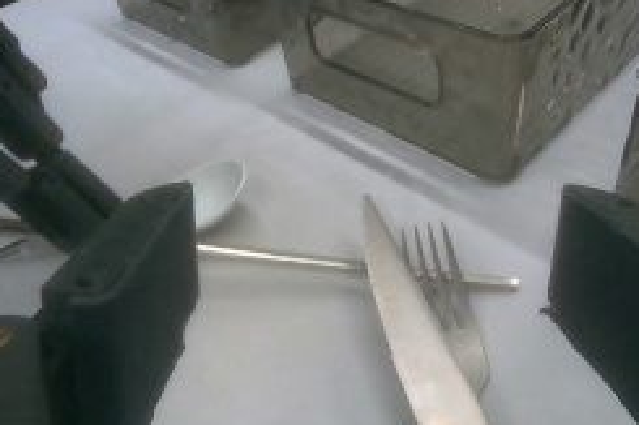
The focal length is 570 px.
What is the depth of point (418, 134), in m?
0.280
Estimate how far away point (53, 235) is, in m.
0.218
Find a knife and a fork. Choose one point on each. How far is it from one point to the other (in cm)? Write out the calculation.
Knife: at (444, 402), depth ≈ 17.4 cm
Fork: at (444, 288), depth ≈ 22.4 cm
Gap across the image ≈ 2.8 cm
Depth gap = 22.4 - 17.4 = 5.0 cm
Distance = √(gap across the image² + depth gap²) = √(2.8² + 5.0²) = 5.7 cm
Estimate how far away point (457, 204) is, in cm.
25.7
